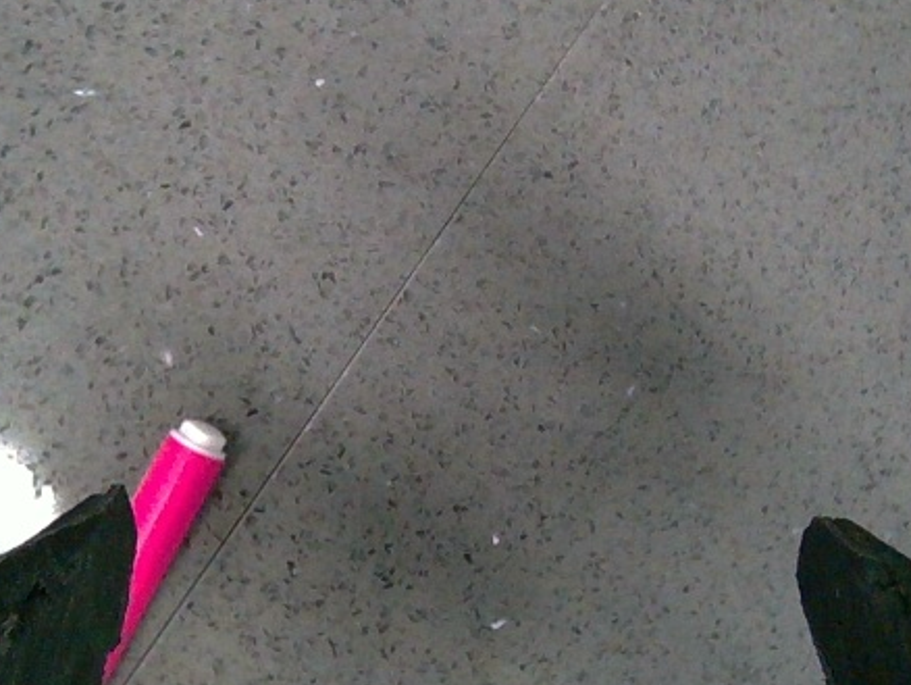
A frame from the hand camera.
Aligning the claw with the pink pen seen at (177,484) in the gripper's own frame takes 6.3cm to the left and 6.1cm down.
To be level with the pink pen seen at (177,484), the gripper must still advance 8.3cm.
